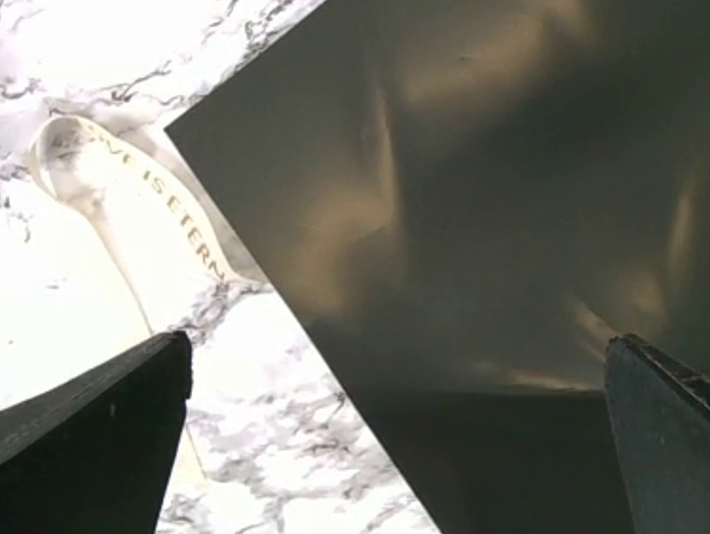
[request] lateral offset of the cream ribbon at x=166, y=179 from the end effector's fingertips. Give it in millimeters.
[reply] Left 110 millimeters
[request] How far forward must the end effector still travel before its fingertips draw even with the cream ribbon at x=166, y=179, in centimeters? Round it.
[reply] 16 centimeters
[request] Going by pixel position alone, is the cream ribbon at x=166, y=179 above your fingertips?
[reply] Yes
